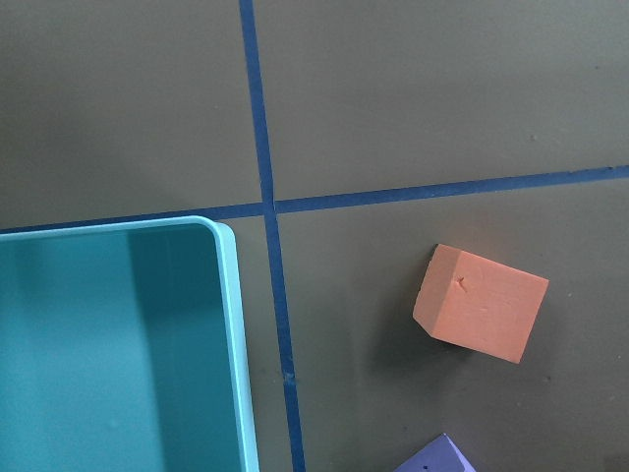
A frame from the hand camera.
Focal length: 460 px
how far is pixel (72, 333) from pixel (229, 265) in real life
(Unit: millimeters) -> 160
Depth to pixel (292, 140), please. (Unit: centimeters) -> 34.6
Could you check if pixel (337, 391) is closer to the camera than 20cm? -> no
